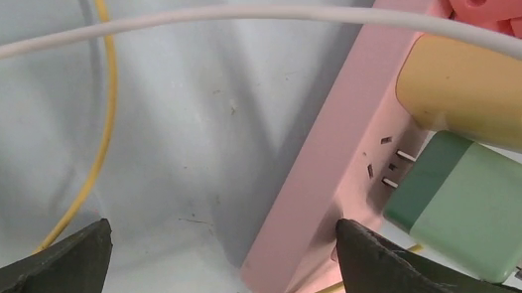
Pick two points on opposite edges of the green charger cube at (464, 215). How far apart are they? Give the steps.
Actual size ≈ 3.6 cm
Opposite edges: (443, 253), (500, 155)
Apparent size = √((500 - 443)² + (253 - 155)²) = 113 px
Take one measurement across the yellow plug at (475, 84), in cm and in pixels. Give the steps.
Actual size ≈ 2.7 cm
Opposite edges: (463, 135), (485, 49)
Apparent size = √((485 - 463)² + (135 - 49)²) = 89 px
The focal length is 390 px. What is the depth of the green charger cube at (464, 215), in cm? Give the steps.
Depth = focal length · actual size / apparent size = 390 · 3.6 / 113 = 12.4 cm
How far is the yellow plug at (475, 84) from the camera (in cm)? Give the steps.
Depth = focal length · actual size / apparent size = 390 · 2.7 / 89 = 11.8 cm
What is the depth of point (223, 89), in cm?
15.8
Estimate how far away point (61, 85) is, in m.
0.137
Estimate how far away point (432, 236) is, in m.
0.127
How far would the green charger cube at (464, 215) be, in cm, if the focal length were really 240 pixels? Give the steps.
Depth = focal length · actual size / apparent size = 240 · 3.6 / 113 = 7.6 cm
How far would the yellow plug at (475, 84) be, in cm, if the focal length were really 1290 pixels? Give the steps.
Depth = focal length · actual size / apparent size = 1290 · 2.7 / 89 = 39.1 cm
